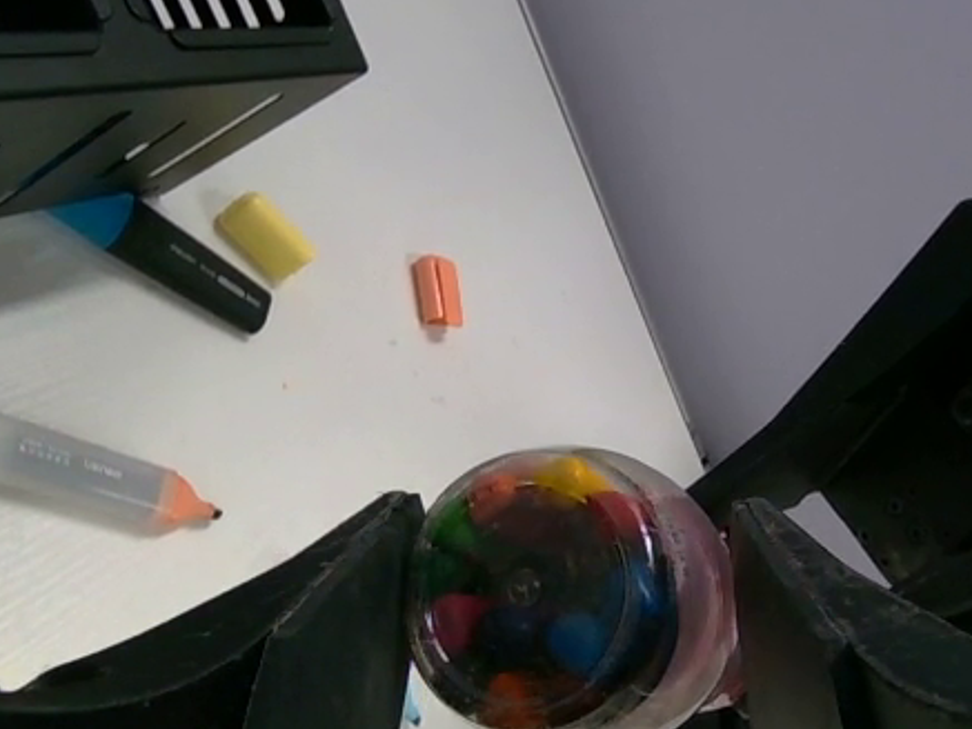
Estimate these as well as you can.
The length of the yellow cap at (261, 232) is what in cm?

~4.2 cm

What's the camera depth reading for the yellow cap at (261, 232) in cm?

~40.0 cm

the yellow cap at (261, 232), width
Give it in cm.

~2.6 cm

